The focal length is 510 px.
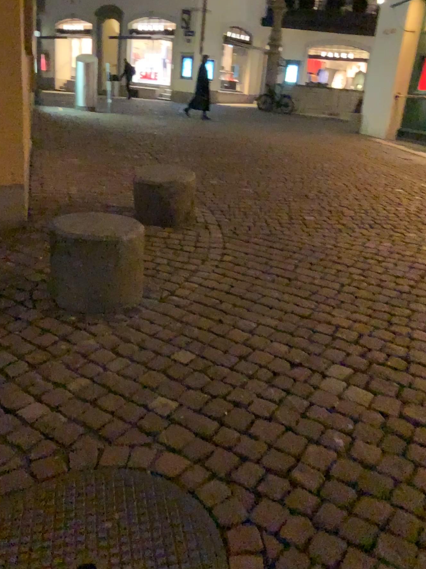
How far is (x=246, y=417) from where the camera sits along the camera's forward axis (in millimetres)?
1937

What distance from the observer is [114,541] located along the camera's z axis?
1.41 metres

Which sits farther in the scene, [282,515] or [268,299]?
[268,299]

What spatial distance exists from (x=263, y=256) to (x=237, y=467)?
6.94ft

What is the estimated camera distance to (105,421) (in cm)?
189

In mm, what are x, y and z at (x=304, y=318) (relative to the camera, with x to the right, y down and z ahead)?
(491, 184, 2728)

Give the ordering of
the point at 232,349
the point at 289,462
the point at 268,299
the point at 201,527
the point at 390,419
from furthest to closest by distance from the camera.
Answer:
the point at 268,299 > the point at 232,349 > the point at 390,419 > the point at 289,462 > the point at 201,527

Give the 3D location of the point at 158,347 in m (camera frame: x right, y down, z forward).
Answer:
(-0.26, 0.30, 2.41)

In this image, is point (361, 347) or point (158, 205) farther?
point (158, 205)

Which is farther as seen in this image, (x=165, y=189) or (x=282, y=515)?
(x=165, y=189)

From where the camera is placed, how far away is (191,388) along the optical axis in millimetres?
2108

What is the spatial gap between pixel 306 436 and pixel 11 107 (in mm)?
2840

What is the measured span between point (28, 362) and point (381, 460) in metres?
1.52

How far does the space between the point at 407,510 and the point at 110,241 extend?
179 cm

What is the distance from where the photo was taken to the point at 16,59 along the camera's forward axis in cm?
326

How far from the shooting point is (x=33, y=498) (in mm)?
1547

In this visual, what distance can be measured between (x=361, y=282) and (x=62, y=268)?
5.98ft

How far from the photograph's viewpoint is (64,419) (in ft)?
6.23

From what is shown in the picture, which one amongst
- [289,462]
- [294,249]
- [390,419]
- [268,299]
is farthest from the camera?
[294,249]

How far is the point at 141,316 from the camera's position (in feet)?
8.84

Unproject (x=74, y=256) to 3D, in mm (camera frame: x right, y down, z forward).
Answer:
(-703, -143, 2573)

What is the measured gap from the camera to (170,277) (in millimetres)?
3192

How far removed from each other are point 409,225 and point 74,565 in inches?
157
